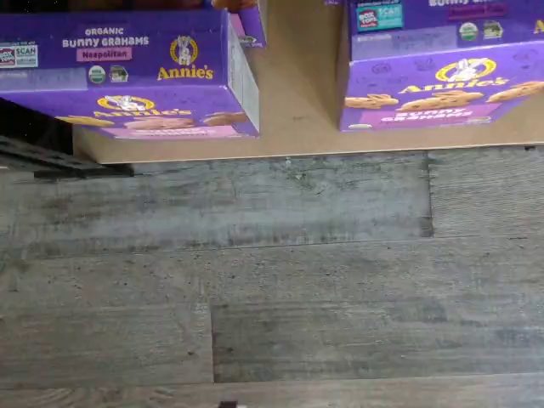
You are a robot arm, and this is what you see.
What's the depth to point (x=491, y=120)? [centimetres]
45.4 centimetres
What's the depth of point (x=322, y=273) in this frame? [centimetres]
54.5 centimetres
Point (x=322, y=273) to point (x=97, y=25), how far? [centimetres]
34.0 centimetres
I'd like to know the distance between point (x=524, y=15) and point (x=135, y=139). [centimetres]
34.5 centimetres
Q: distance between point (x=491, y=120) and point (x=382, y=83)? [centimetres]
17.8 centimetres
How far off is point (x=97, y=25) from whoever took this picture? [centimetres]
29.1 centimetres
How far is point (x=524, y=15) from me, looking through this camera? [centimetres]
27.6 centimetres
Farther one, point (x=382, y=83) or point (x=135, y=139)?
point (x=135, y=139)
